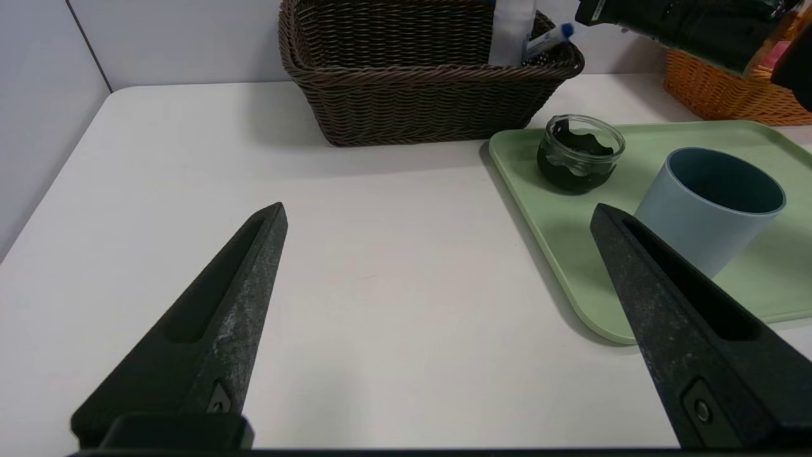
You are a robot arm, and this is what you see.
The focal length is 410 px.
Can you tell how far the jar is from the camera? A rough figure will do. 0.38 m
Estimate the true distance between the orange basket at (720, 96) and the cup at (706, 214). A rough figure will do. 0.36 m
Let's figure out how wide the jar is. A rough figure will do. 0.07 m
How far from the camera would you say the marker is? A rough figure will do. 0.41 m
Judging from the image, how far is the jar at (582, 172) from the marker at (556, 37)? A rough figure will do. 0.15 m
